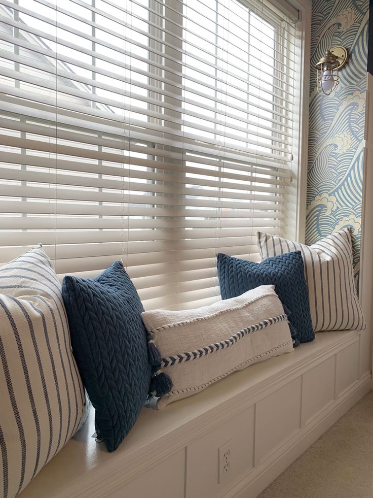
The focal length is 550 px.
How long do you think the navy cable knit pillow at (109,349) is? Measure in meters.

0.46

Which is nearest the camera out of the blue and white striped pillow at (325,278) and the navy cable knit pillow at (109,349)?

navy cable knit pillow

